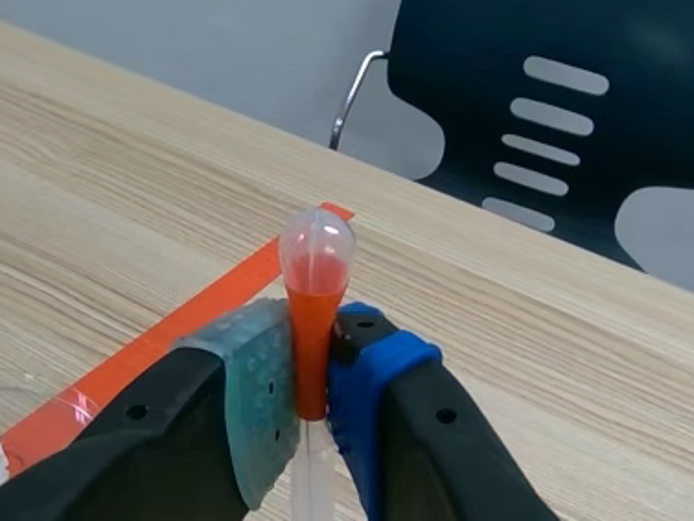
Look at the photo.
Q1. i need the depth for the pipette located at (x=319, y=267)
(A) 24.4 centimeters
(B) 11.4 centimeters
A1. B

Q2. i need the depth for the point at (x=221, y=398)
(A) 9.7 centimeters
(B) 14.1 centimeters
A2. A

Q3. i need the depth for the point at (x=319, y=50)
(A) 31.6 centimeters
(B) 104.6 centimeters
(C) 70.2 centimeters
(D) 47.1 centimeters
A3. B

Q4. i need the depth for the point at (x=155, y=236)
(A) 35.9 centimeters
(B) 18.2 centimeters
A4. A

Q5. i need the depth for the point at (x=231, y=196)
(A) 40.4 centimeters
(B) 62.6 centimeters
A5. A

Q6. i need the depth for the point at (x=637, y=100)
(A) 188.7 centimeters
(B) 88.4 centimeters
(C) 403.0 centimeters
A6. B

